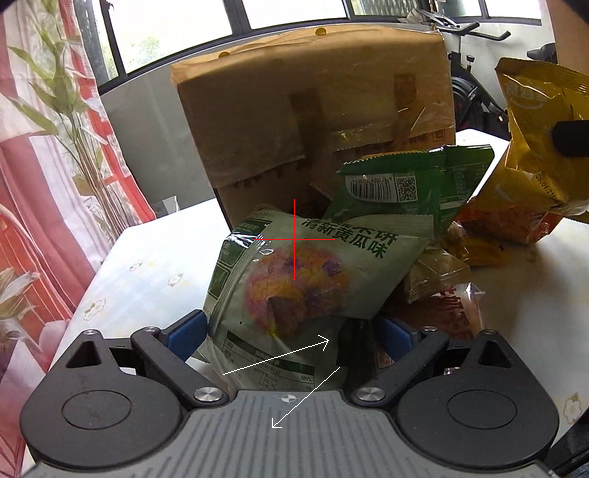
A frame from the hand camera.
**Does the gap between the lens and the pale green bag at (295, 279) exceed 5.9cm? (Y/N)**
Y.

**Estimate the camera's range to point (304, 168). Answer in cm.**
Approximately 26.9cm.

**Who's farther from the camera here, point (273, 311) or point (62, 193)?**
Point (62, 193).

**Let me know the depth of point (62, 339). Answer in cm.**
Approximately 28.3cm.

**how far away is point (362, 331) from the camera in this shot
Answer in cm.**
Approximately 12.1cm.

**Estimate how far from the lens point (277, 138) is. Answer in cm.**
Approximately 24.8cm.

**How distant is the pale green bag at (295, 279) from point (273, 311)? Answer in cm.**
Approximately 1.8cm.

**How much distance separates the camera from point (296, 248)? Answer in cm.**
Approximately 14.2cm.

